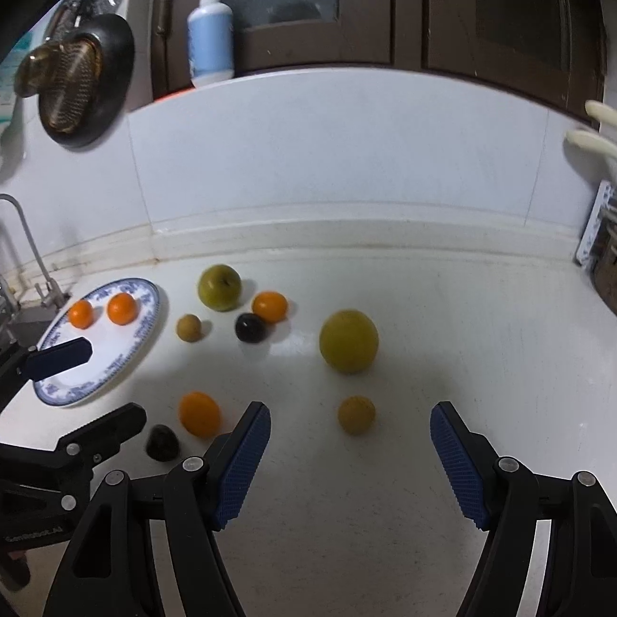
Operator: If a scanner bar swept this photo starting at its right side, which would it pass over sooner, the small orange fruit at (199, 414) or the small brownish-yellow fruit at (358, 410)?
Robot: the small brownish-yellow fruit
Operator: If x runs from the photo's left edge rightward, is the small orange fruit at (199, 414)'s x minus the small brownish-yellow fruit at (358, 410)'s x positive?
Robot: no
